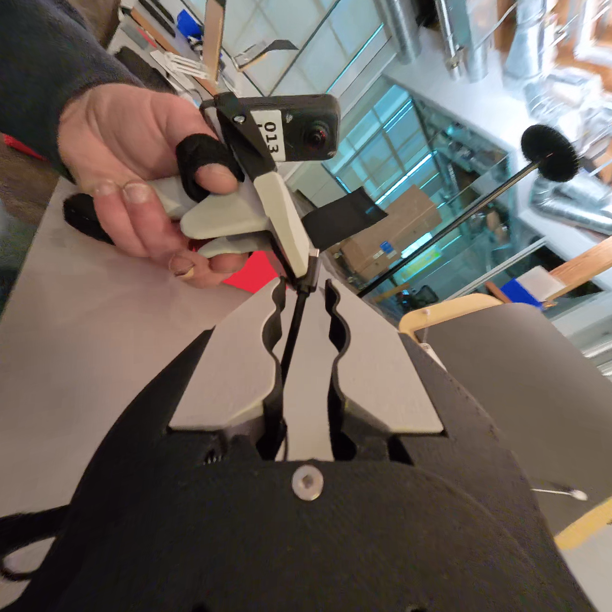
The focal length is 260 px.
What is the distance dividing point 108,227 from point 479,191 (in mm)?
4864

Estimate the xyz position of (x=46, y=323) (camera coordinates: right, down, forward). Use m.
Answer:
(-0.209, 0.014, 0.207)

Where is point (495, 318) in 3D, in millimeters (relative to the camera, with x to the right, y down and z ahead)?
(351, 23, 475)

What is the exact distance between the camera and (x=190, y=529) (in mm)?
43

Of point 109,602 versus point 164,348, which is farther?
point 164,348

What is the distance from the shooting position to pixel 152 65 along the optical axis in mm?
940

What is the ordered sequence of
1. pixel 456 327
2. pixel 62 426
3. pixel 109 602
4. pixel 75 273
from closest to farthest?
pixel 109 602 < pixel 62 426 < pixel 75 273 < pixel 456 327

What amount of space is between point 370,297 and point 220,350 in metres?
4.851

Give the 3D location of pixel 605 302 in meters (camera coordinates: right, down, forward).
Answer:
(3.418, -0.045, 2.928)

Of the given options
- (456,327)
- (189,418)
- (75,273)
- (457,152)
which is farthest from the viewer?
(457,152)

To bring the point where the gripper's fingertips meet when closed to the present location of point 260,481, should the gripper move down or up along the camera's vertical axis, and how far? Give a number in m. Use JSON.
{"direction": "down", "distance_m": 0.049}

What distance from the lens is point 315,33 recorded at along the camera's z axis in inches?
155.25

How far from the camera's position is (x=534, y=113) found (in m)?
2.541

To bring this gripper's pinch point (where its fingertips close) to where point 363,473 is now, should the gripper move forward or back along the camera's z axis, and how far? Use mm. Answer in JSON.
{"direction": "back", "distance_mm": 101}

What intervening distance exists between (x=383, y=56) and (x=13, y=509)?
599.6cm

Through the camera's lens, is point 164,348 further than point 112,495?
Yes

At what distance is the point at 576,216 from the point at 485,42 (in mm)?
2183

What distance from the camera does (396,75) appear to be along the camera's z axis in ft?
13.470

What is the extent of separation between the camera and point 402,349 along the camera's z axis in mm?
86

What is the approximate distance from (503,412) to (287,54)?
216.29 inches

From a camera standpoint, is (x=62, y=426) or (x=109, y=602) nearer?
(x=109, y=602)

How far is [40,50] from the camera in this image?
0.494 feet

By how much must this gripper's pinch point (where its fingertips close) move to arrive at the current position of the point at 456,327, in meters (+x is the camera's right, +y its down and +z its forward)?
(0.266, 0.053, 0.300)

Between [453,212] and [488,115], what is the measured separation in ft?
6.001

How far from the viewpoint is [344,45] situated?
4155 mm

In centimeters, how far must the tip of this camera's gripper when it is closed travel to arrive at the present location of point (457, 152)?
611.9

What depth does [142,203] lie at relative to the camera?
14.6 centimetres
